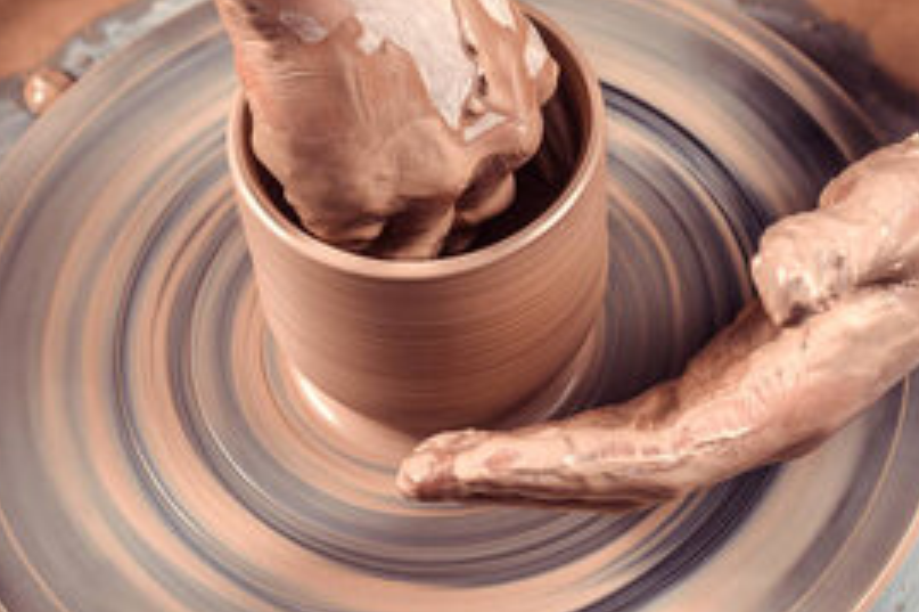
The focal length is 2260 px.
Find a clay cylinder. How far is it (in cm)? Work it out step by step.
Pixel: (445, 299)
Endpoints: (281, 350), (606, 217)
Apparent size = √((606 - 281)² + (350 - 217)²) = 351 px
Physical size ≈ 9.3 cm
Depth = focal length × physical size / apparent size = 2260 × 9.3 / 351 = 59.9 cm
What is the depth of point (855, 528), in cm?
62.9
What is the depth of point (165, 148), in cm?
69.9
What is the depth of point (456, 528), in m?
0.631
